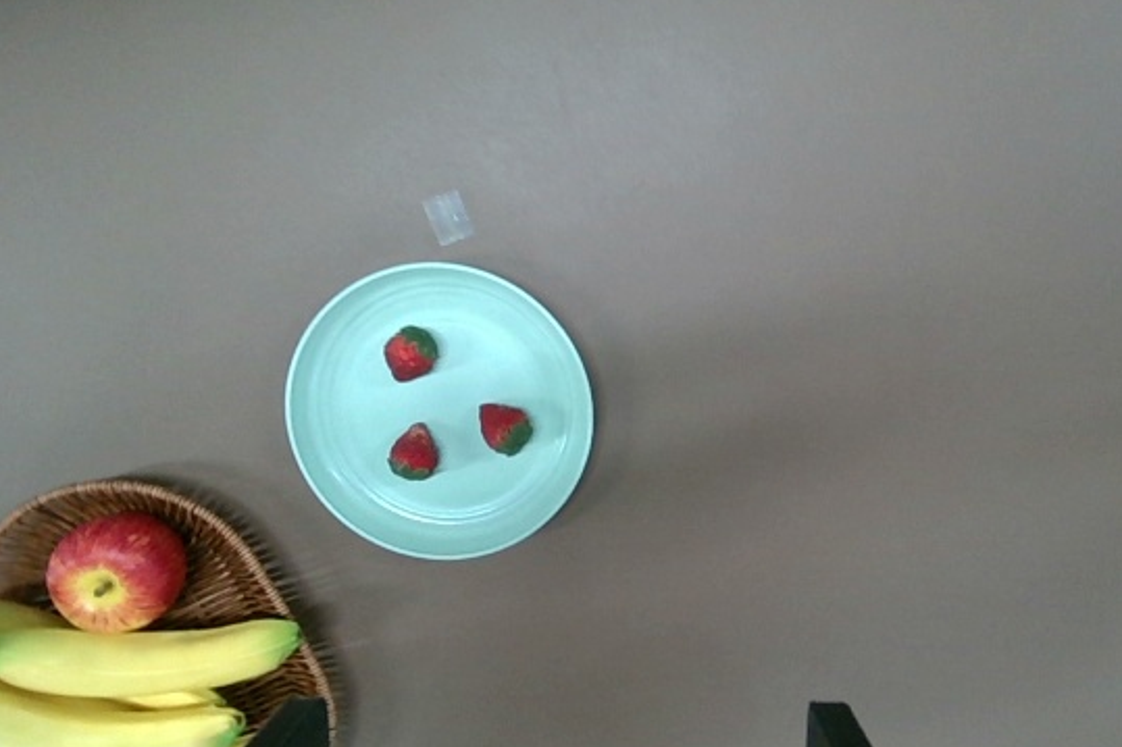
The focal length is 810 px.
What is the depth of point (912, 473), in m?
0.565
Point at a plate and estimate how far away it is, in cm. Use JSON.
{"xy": [348, 425], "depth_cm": 53.8}
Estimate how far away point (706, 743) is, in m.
0.605
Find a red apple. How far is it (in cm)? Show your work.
Position in the image: (117, 571)
Opposite edges: (117, 514), (117, 631)
Size in the image = 631 - 514 = 117 px
Actual size ≈ 7.2 cm
Depth = focal length × actual size / size in the image = 810 × 7.2 / 117 = 49.8 cm
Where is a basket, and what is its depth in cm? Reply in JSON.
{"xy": [265, 571], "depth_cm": 53.0}
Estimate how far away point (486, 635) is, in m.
0.582
